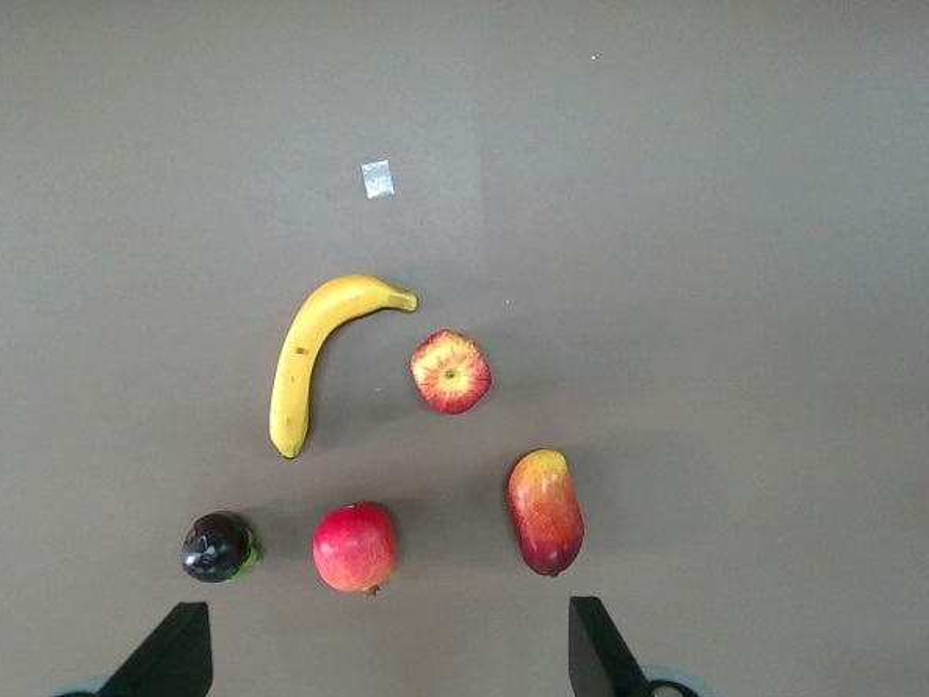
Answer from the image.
### The apple at (450,368) is on the left or the right of the end effector?
Right

### In this picture, how far from the camera is the long yellow banana at (345,298) in centimeters?
52.8 cm

### to point at the long yellow banana at (345,298) how must the gripper move in left right and up down
(in centimeters)
Left by 6.6 cm and up by 10.3 cm

### Tell me how far into the scene the apple at (450,368) sits, measured from the camera. (in centimeters)
51.2 cm

